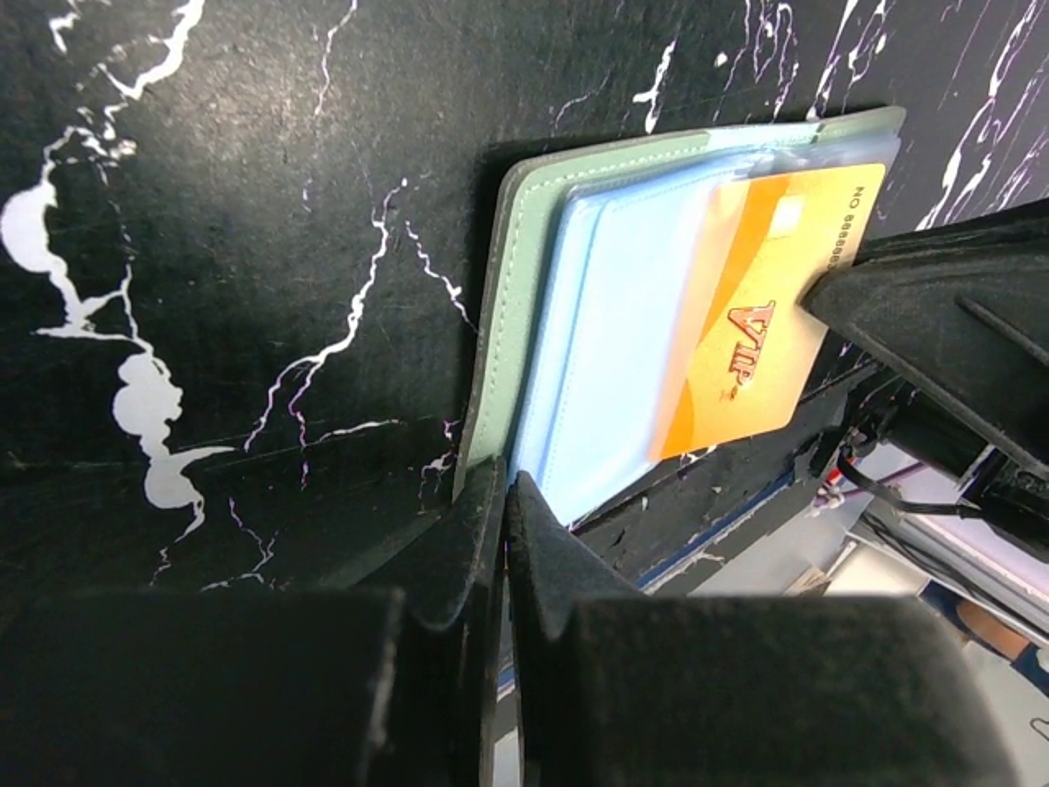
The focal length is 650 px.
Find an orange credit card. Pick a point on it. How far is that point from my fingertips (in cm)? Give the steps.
Where the fingertips would meet: pixel (505, 480), depth ≈ 14.9 cm
Orange credit card: pixel (803, 220), depth ≈ 16.0 cm
Forward = object depth − fingertip depth = 16.0 − 14.9 = 1.1 cm
Right of the fingertips ≈ 7.5 cm
Down from the fingertips ≈ -6.3 cm
Distance = √(forward² + right² + down²) = √(1.1² + 7.5² + (-6.3)²) = 9.9 cm
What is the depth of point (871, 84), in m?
0.175
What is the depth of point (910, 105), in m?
0.201
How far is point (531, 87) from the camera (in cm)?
10.0
